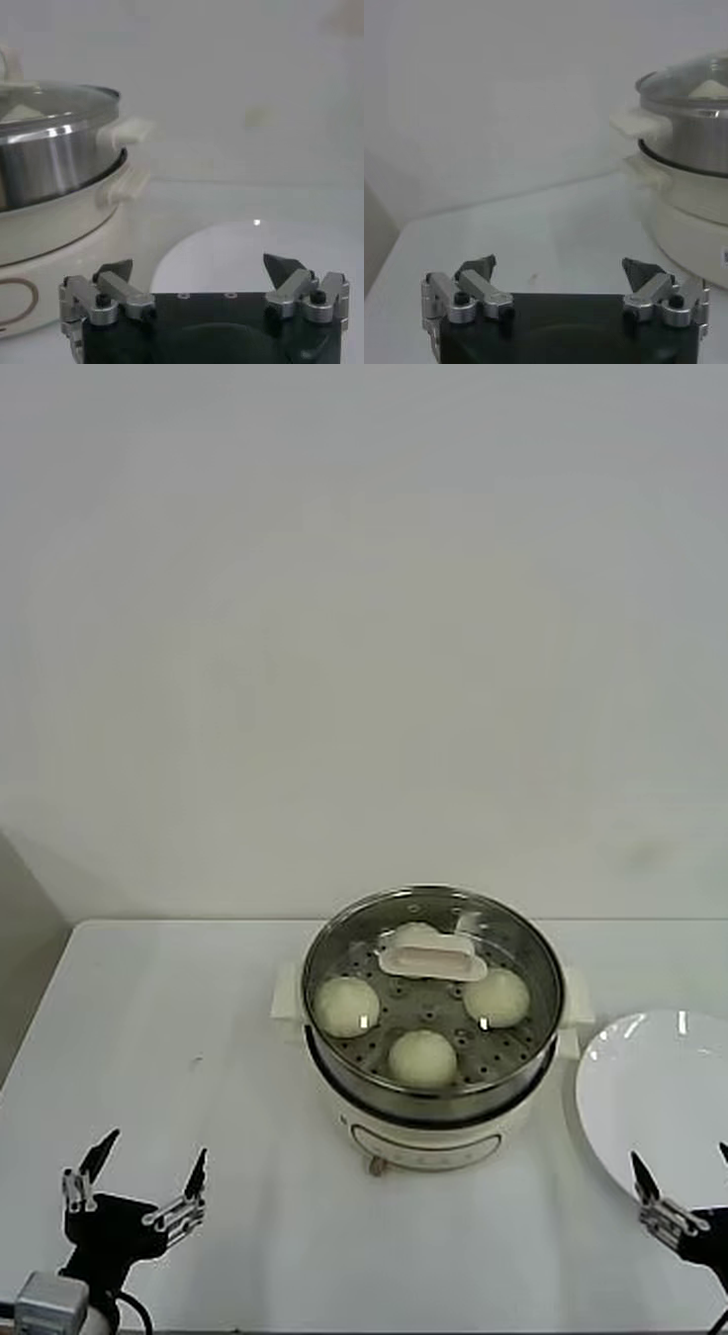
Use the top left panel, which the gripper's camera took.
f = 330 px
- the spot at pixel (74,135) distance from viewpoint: 0.30 meters.
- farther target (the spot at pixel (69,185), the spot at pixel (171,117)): The spot at pixel (171,117).
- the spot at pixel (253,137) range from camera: 0.66 meters.
